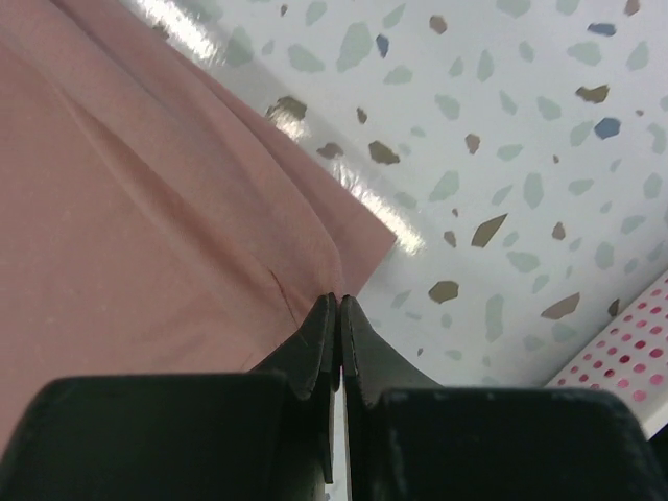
How far is the surface at (x=362, y=64) from where the picture was taken? Use a full sentence. The distance from the camera to the surface at (x=362, y=64) is 22.0 cm.
Can you tell me which is farther away, the surface at (x=247, y=61) or the surface at (x=468, y=281)? Use a full sentence. Of the surface at (x=247, y=61) and the surface at (x=468, y=281), the camera is farther from the surface at (x=468, y=281).
In this picture, how far from the camera is the surface at (x=152, y=269)? Use a full sentence. The distance between the camera and the surface at (x=152, y=269) comes out to 23.4 cm.
Depth to the surface at (x=397, y=297), please. Use a full sentence. From the lens, the surface at (x=397, y=297) is about 25.2 cm away.
